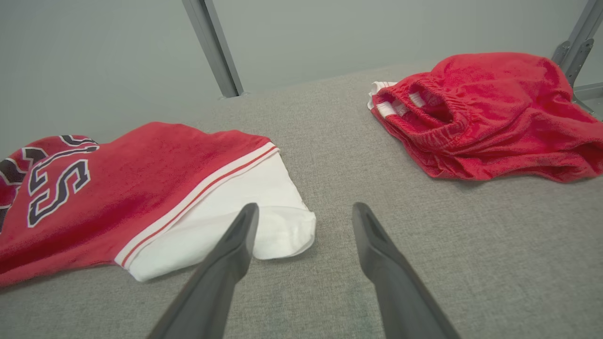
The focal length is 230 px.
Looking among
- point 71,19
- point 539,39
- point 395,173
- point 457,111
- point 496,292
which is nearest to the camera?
point 496,292

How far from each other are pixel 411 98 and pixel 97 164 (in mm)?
296

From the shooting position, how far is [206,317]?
0.059 meters

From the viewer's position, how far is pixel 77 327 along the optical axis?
6.13 inches

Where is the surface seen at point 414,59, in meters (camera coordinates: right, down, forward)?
(0.340, -0.373, 0.662)

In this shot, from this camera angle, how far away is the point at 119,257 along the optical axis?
17.6cm

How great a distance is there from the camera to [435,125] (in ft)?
0.643

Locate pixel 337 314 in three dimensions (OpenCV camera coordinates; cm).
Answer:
(2.4, 7.7, 13.8)

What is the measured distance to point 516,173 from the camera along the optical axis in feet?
0.596

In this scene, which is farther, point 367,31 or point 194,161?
point 367,31

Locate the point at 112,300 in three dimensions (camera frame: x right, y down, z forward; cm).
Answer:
(-13.4, 8.2, 16.4)

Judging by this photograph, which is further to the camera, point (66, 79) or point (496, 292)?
point (66, 79)

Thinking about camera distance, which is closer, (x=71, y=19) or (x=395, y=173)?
(x=395, y=173)

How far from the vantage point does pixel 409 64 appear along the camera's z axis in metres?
0.369

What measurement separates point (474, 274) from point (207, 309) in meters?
0.158

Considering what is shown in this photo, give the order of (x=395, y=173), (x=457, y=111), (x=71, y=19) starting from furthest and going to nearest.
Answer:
(x=71, y=19)
(x=395, y=173)
(x=457, y=111)

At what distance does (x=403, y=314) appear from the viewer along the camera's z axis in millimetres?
61

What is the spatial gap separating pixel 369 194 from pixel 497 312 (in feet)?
0.353

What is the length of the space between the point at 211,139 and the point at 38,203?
6.05 inches

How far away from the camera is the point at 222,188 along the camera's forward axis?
0.207m

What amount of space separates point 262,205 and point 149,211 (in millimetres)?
102

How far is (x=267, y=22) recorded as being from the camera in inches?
22.90

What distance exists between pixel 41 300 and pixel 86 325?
0.186 feet
